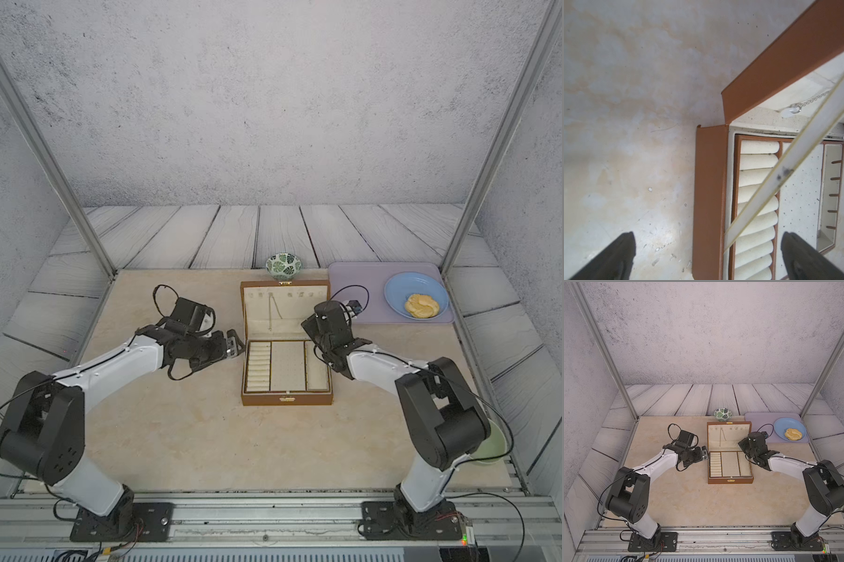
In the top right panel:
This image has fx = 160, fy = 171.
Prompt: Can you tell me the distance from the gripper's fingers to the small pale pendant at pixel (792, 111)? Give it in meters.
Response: 0.131 m

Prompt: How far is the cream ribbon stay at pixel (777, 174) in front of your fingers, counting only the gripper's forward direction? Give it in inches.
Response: 0.5 in

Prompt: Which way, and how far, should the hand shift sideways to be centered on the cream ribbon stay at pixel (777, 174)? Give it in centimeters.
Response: 4.3 cm right

